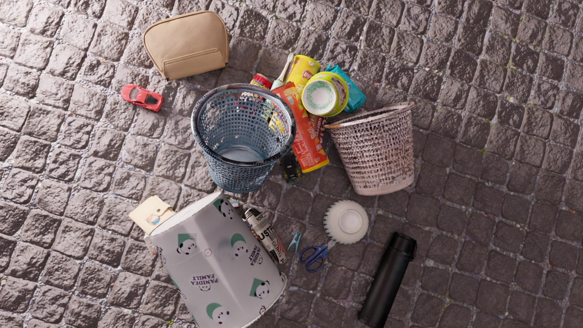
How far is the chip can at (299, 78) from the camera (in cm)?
107.6
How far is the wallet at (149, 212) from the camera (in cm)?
101.7
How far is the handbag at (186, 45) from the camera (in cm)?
105.0
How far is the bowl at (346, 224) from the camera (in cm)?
106.1
